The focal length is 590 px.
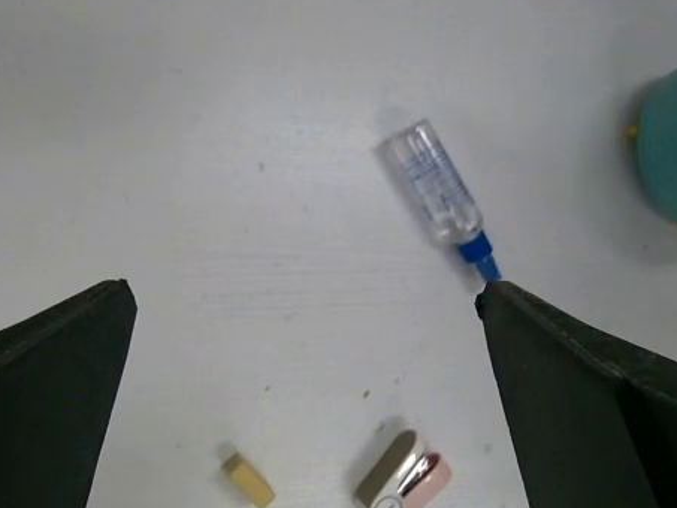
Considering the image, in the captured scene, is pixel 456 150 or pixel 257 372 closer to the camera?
pixel 257 372

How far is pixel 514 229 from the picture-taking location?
17.89 inches

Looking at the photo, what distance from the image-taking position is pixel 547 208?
18.29 inches

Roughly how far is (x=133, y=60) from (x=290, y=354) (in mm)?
217

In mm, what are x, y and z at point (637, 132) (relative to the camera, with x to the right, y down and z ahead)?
(249, -102, 484)

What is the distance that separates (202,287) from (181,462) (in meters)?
0.111

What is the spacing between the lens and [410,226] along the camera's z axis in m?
0.425

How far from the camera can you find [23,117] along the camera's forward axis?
1.126ft

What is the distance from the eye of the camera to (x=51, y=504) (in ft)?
0.354

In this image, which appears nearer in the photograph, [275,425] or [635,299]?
[275,425]

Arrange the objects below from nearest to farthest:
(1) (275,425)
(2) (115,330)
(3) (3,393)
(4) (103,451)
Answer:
1. (3) (3,393)
2. (2) (115,330)
3. (4) (103,451)
4. (1) (275,425)

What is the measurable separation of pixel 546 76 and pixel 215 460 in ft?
1.245

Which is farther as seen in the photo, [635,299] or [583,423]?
[635,299]

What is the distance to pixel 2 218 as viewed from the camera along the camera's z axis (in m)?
0.340

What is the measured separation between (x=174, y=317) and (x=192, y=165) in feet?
0.323

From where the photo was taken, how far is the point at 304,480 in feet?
1.308

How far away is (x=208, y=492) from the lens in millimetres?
378

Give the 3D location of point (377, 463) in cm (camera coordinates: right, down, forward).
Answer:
(2.7, 14.6, 41.4)

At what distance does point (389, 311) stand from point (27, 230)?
0.240m

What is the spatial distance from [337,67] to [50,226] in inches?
8.50

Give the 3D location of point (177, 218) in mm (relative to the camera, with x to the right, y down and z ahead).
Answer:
(-103, -23, 372)

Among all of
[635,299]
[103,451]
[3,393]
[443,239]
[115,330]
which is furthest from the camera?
[635,299]

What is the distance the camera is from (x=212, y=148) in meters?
0.380
